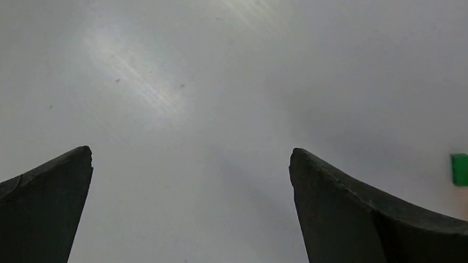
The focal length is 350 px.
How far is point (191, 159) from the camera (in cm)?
31.8
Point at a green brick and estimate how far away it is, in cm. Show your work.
Location: (461, 160)
Opposite edges: (460, 153), (460, 185)
Size in pixels = 185 − 153 = 32 px
Physical size ≈ 2.4 cm
Depth = focal length × physical size ÷ size in pixels = 350 × 2.4 ÷ 32 = 26.2 cm
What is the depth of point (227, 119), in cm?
30.4
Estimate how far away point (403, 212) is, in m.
0.080
